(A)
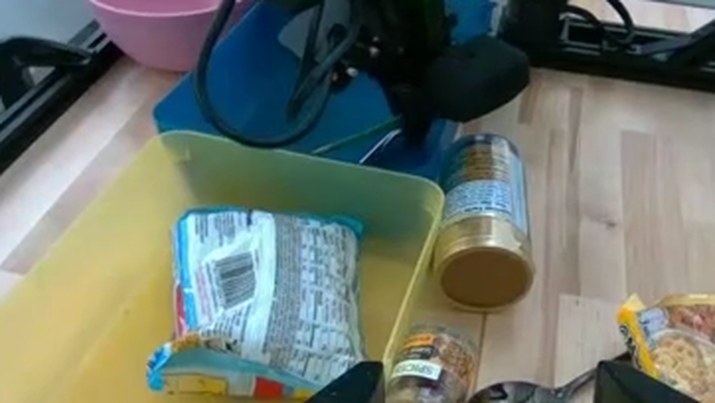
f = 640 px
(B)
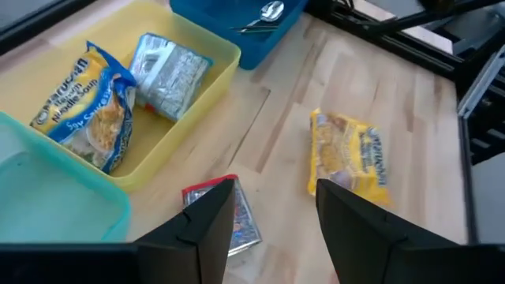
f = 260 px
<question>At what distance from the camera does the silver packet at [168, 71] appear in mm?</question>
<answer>344 mm</answer>
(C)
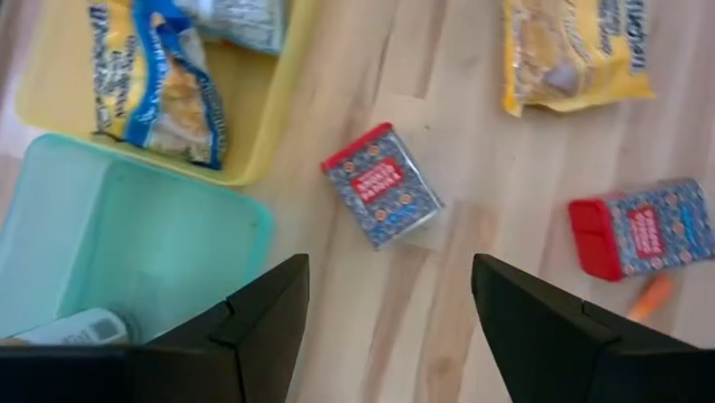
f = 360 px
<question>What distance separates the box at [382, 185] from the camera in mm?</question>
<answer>280 mm</answer>
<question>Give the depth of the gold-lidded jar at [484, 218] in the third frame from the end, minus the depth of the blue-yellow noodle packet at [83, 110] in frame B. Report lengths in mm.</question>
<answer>80 mm</answer>
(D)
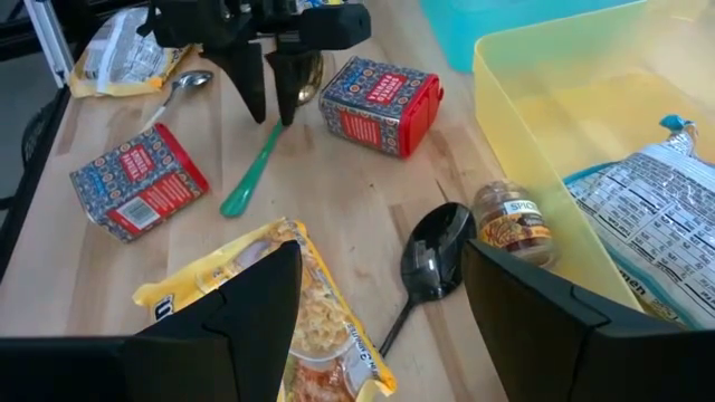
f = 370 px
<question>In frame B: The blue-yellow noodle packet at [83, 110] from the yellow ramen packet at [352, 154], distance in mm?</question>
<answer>347 mm</answer>
